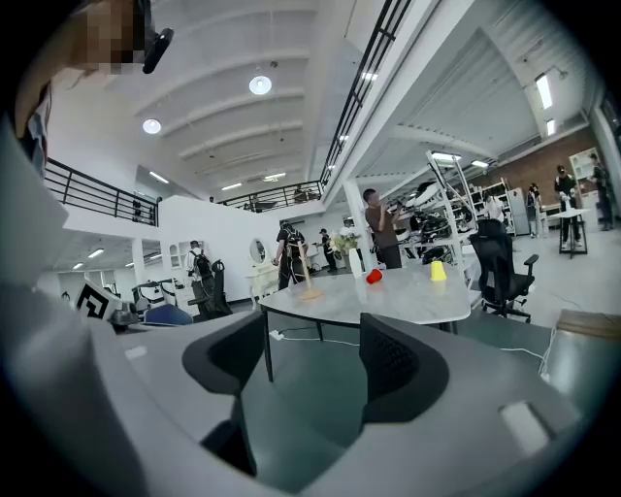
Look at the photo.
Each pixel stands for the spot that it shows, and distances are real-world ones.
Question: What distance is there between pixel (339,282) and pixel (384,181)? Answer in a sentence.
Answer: I'd say 409 centimeters.

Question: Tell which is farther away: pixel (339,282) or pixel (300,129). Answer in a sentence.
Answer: It would be pixel (300,129).

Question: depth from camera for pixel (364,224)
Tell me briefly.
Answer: Looks like 312 centimeters.

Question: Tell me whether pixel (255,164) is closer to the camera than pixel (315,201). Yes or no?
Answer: No

